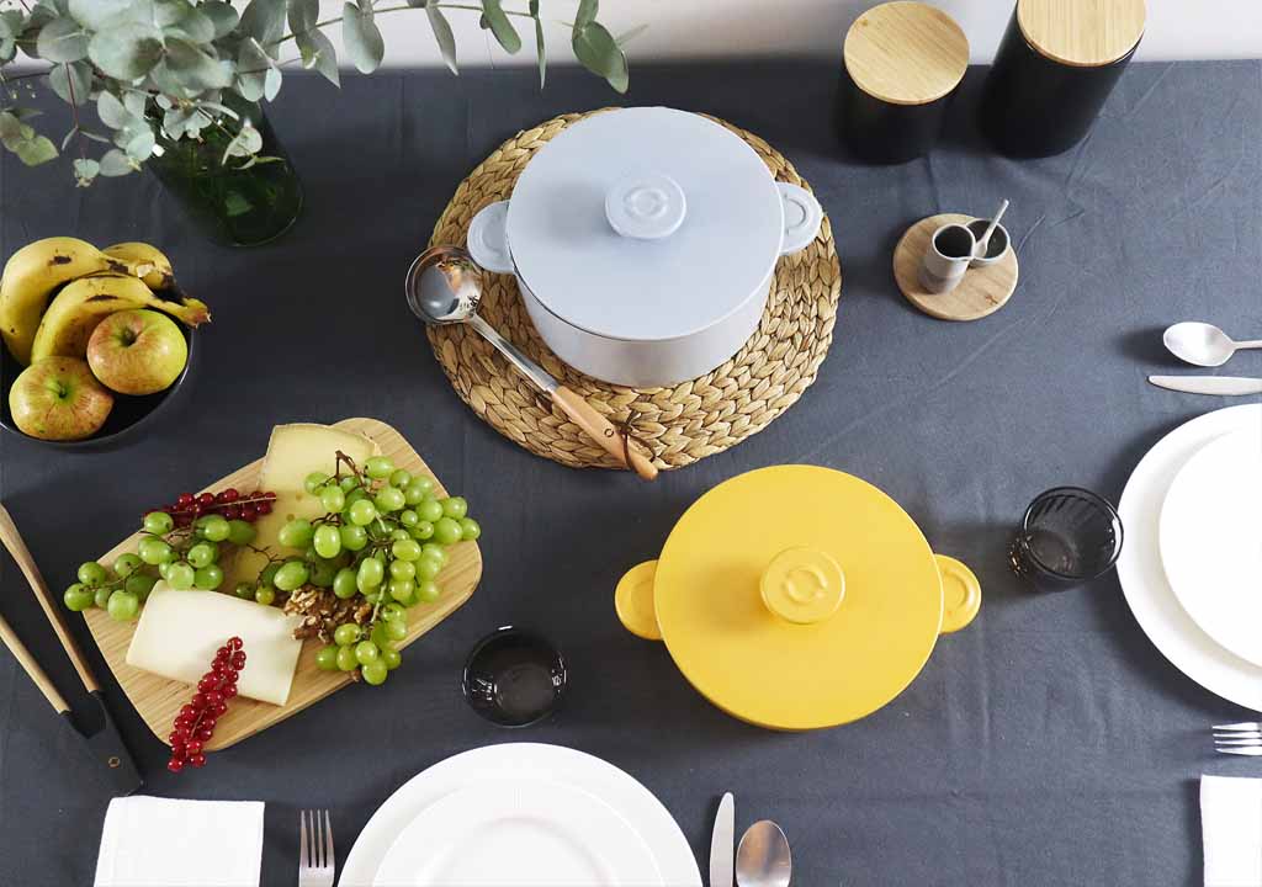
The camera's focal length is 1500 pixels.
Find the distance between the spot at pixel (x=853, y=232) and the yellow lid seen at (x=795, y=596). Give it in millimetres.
I'd say 422 millimetres.

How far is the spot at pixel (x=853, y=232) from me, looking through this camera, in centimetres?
That's 147.1 centimetres.

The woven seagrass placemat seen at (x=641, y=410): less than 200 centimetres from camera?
yes

